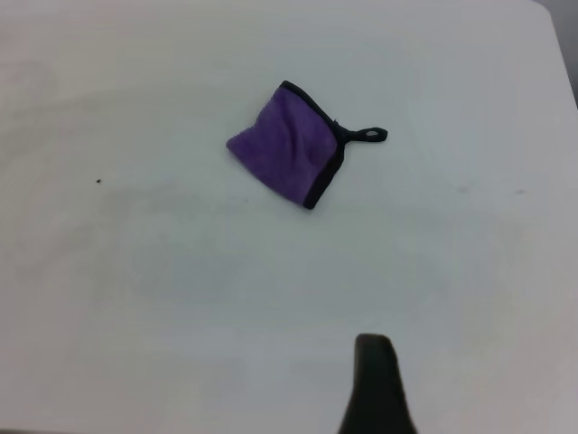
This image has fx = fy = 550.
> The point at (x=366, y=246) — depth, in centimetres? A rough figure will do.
~54 centimetres
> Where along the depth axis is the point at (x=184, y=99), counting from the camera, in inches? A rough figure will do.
~25 inches
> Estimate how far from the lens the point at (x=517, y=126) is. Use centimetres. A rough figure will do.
~62 centimetres
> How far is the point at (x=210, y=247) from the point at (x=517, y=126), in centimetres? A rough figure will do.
~37 centimetres
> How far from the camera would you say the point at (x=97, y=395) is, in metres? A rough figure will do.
~0.46 metres
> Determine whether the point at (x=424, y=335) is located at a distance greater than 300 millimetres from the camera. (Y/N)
Y
